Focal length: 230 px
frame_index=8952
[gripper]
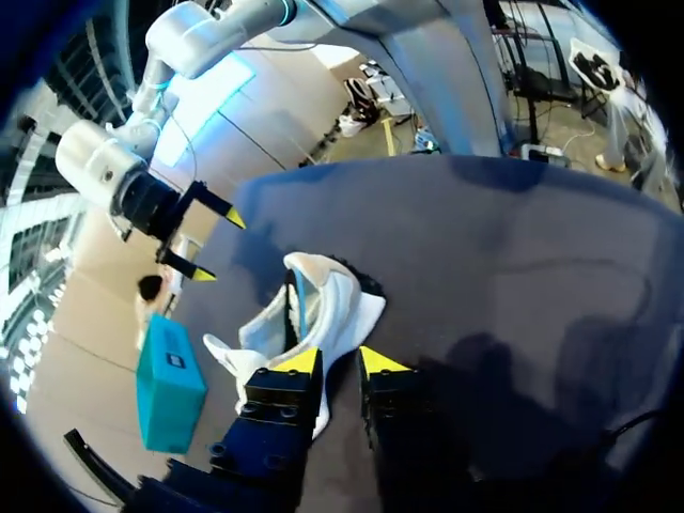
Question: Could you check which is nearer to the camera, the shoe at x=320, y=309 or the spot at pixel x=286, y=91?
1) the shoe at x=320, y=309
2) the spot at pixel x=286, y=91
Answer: 1

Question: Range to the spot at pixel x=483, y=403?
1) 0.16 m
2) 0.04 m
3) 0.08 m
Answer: 1

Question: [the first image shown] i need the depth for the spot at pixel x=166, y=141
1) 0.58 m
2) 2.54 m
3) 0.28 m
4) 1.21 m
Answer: 4

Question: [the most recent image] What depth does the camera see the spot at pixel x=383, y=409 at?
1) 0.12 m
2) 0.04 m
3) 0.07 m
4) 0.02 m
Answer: 3

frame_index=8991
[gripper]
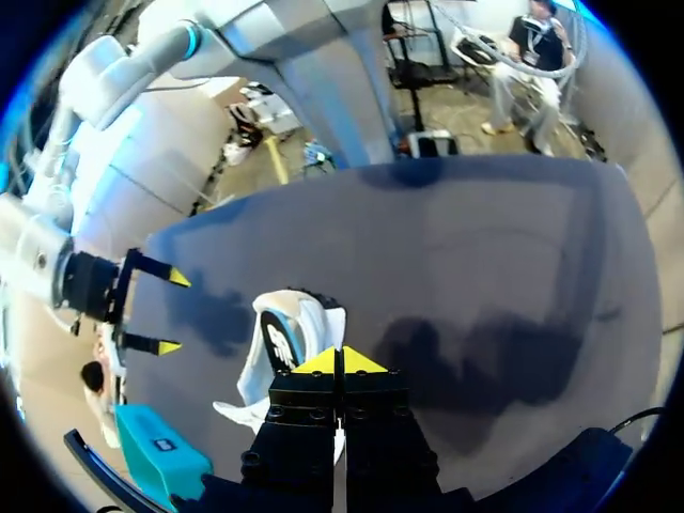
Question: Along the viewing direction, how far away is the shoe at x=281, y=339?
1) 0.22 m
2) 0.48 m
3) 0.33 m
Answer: 1

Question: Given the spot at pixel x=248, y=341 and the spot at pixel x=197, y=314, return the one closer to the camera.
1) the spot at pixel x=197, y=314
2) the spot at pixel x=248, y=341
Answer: 2

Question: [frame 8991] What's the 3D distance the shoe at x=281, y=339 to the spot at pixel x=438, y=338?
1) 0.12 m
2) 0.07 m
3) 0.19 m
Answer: 3

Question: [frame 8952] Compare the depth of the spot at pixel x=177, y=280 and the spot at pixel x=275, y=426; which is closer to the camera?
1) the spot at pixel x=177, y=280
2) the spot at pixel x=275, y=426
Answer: 2

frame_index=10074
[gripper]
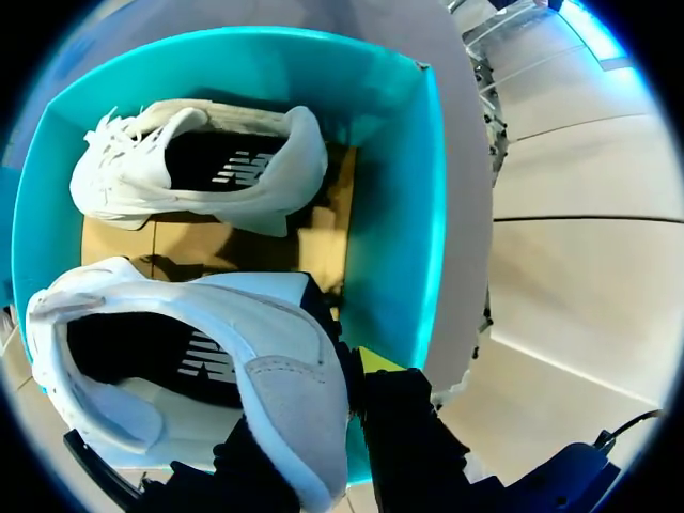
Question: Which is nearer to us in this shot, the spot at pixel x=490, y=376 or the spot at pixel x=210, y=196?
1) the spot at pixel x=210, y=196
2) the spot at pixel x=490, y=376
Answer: 1

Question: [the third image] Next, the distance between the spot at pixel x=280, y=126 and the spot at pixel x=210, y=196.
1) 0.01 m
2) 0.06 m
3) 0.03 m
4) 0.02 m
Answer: 2

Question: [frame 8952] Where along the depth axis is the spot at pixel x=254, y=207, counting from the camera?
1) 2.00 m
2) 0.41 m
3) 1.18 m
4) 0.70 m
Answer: 4

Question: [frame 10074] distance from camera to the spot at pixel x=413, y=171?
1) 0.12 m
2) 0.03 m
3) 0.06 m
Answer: 1

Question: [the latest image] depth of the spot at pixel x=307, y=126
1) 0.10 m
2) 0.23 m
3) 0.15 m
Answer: 1

